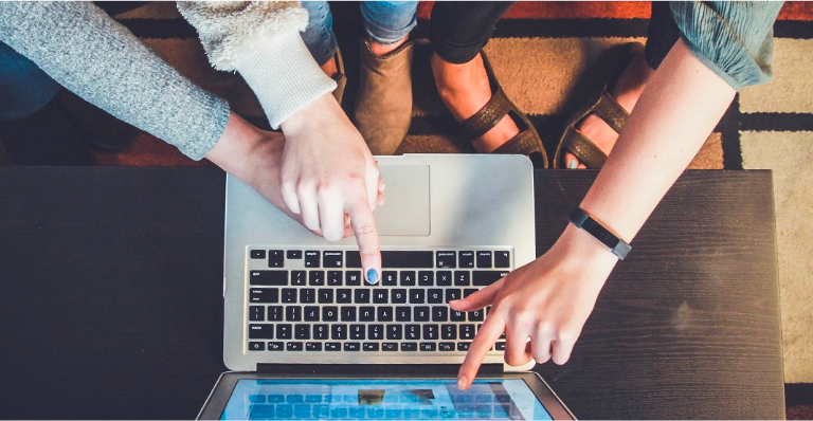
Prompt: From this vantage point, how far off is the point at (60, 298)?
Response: About 62.6 cm.

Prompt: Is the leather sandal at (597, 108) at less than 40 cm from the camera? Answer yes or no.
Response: No

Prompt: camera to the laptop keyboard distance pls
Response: 62.9 cm.

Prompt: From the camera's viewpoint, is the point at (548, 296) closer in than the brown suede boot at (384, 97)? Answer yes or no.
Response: Yes

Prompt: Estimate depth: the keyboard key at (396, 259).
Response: I'd say 63.1 cm.

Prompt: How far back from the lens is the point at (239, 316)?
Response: It's 62.0 cm away.

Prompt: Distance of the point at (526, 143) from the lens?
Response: That's 92.3 cm.

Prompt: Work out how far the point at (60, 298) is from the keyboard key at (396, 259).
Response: It's about 34.6 cm.

